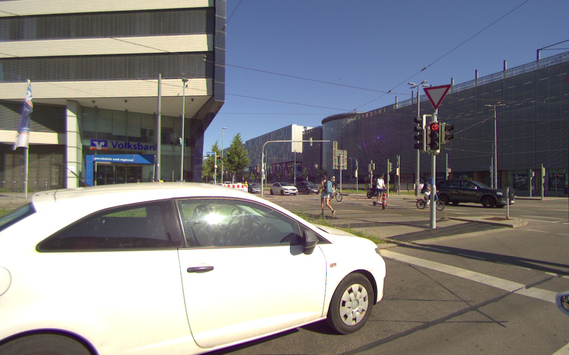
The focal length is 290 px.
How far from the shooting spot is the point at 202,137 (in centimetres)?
3159

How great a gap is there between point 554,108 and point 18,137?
259ft

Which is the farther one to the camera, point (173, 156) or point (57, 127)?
point (173, 156)

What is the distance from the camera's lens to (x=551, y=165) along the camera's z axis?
5043cm

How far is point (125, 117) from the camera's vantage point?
31.0 metres

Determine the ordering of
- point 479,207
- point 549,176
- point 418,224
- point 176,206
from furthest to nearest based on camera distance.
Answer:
point 549,176 → point 479,207 → point 418,224 → point 176,206

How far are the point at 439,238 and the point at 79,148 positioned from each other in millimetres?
32797

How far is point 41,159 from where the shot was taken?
29209mm

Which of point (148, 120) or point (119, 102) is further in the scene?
point (148, 120)

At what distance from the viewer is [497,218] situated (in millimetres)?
10416

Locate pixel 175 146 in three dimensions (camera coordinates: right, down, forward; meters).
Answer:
(-12.69, -3.60, 33.35)

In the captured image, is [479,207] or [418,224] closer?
[418,224]

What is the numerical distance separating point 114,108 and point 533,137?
6643 centimetres

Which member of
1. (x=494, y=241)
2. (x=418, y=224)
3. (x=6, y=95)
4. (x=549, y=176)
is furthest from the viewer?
(x=549, y=176)

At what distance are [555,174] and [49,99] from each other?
72742mm

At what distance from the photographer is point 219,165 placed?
146ft

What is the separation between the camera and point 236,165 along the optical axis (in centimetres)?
3634

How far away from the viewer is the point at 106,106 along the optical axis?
97.5ft

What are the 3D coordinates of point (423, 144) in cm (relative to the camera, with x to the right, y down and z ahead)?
(430, -107, 918)

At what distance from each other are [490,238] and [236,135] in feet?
106

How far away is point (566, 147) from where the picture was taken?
4873cm

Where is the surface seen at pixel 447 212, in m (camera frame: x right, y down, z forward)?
(7.25, 1.41, 13.20)

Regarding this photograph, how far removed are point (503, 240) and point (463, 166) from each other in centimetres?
6603
